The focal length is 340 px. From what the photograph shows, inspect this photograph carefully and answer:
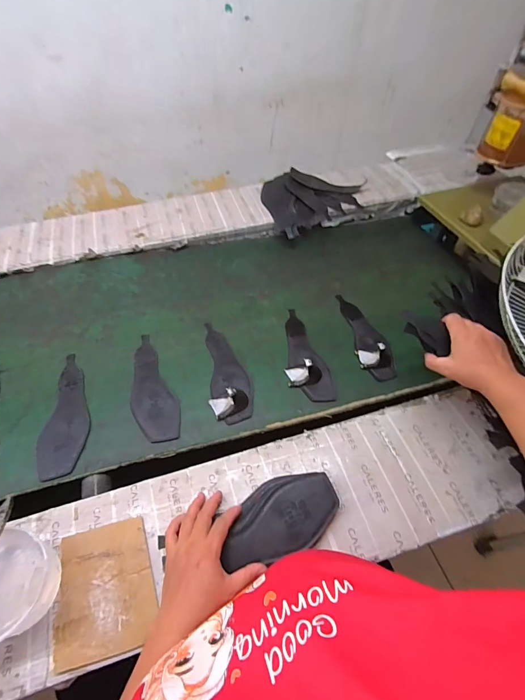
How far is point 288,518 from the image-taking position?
47.0 cm

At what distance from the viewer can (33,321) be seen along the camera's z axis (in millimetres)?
703

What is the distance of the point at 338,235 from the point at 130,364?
650mm

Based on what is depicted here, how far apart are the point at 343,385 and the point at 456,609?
0.47 meters

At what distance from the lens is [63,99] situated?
4.274ft

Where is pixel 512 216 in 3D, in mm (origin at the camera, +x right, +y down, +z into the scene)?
(568, -305, 816)

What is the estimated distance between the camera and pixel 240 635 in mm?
267

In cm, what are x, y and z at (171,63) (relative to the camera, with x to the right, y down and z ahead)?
(-36.6, -113.5, 133.7)

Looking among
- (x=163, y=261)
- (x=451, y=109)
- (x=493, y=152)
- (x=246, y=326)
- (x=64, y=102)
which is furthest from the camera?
(x=451, y=109)

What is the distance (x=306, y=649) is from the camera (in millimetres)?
230

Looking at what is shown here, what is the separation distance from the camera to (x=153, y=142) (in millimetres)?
1521

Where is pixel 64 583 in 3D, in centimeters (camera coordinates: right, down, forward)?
(-26.0, 30.4, 43.1)

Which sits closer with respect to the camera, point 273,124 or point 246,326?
point 246,326

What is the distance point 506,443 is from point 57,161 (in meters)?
1.82

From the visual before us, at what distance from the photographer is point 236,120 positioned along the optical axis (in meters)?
1.57

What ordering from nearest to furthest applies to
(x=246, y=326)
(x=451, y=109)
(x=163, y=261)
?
(x=246, y=326) < (x=163, y=261) < (x=451, y=109)

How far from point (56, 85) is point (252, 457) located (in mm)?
1593

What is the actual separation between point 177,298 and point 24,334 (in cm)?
32.3

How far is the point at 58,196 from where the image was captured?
4.991 ft

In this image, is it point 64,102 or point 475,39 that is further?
point 475,39

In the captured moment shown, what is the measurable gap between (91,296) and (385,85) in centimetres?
176.6

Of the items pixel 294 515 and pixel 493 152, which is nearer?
pixel 294 515

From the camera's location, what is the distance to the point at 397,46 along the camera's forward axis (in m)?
1.59
